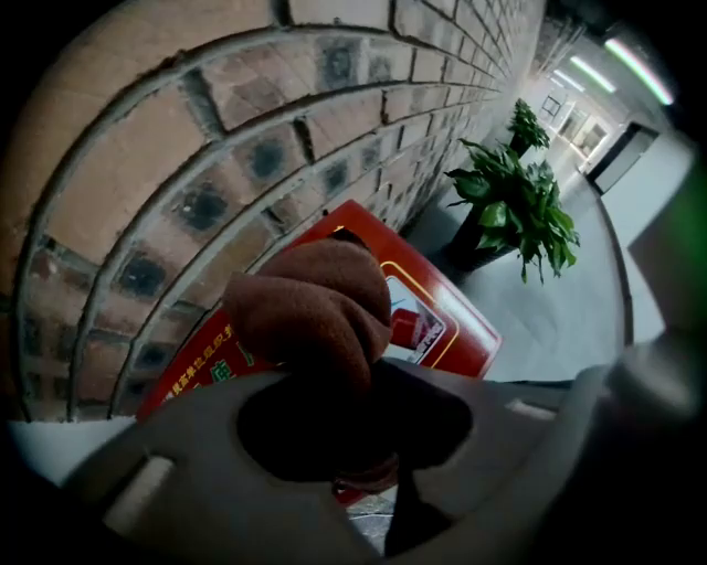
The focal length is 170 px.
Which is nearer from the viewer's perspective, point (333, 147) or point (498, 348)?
point (498, 348)

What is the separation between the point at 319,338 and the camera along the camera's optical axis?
0.082 m

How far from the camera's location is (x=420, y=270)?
0.132 meters

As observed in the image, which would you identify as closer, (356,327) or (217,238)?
(356,327)

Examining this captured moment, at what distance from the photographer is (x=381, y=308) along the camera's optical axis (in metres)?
0.108

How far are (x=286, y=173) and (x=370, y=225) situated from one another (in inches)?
3.69

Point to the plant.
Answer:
(513, 210)

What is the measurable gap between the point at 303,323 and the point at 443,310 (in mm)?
106

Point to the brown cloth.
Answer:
(314,305)

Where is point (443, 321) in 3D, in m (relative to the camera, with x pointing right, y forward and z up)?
(0.072, 0.119, -0.034)

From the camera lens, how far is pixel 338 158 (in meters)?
0.170

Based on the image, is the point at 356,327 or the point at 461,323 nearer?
the point at 356,327

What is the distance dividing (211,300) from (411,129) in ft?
1.310

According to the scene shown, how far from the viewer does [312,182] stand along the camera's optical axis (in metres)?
0.168

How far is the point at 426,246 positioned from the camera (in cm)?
83.3

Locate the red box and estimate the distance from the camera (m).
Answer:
(449, 327), 0.118 m

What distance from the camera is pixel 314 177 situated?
0.165m

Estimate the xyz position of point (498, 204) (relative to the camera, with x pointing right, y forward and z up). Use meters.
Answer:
(0.405, 0.352, 0.204)

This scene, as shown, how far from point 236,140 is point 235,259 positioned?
111 mm

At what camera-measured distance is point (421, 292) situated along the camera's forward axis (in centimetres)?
12.6
